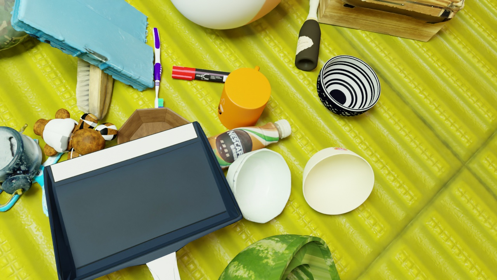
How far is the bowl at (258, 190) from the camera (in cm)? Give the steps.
Endpoints: (262, 148), (262, 223)
Physical span ~ 12.2 cm
Span in pixels = 223 - 148 = 75 px
Focal length ~ 360 px
Distance = focal length * physical span / span in pixels = 360 * 12.2 / 75 = 58.6 cm
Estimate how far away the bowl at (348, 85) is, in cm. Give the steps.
Endpoints: (316, 86), (380, 86)
Physical span ~ 12.5 cm
Span in pixels = 380 - 316 = 64 px
Distance = focal length * physical span / span in pixels = 360 * 12.5 / 64 = 70.3 cm
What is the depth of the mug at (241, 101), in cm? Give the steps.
Endpoints: (244, 67), (244, 126)
Physical span ~ 10.4 cm
Span in pixels = 126 - 67 = 59 px
Distance = focal length * physical span / span in pixels = 360 * 10.4 / 59 = 63.5 cm
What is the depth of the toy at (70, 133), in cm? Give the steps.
Endpoints: (43, 149), (116, 127)
Physical span ~ 11.8 cm
Span in pixels = sqrt((116 - 43)**2 + (149 - 127)**2) = 76 px
Distance = focal length * physical span / span in pixels = 360 * 11.8 / 76 = 55.9 cm
